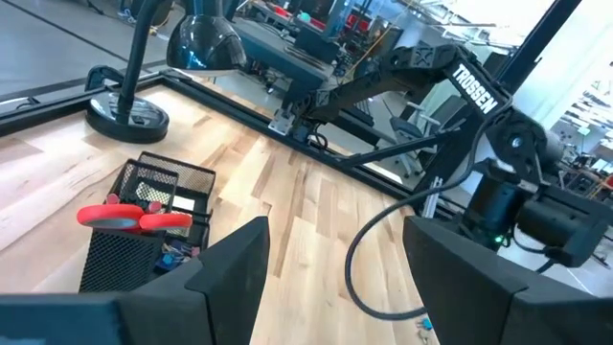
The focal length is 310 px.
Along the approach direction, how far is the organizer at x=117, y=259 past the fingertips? 13 centimeters
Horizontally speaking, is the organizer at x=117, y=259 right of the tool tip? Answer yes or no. no
